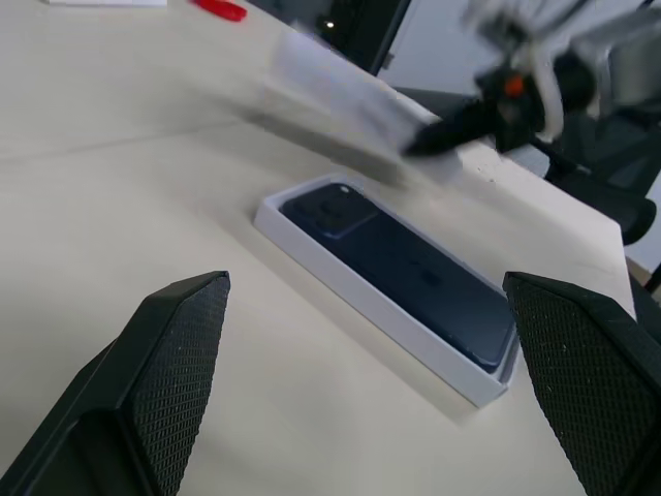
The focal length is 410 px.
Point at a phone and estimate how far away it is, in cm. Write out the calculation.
Pixel: (432, 288)
Edge pixels: (304, 194), (508, 343)
Size in the image = √((508 − 304)² + (343 − 194)²) = 253 px
True size ≈ 15.0 cm
Depth = focal length × true size / size in the image = 410 × 15.0 / 253 = 24.3 cm
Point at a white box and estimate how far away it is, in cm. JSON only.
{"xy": [480, 386], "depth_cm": 20.3}
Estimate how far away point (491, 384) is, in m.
0.199
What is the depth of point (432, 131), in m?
0.332
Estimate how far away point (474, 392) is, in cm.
20.7
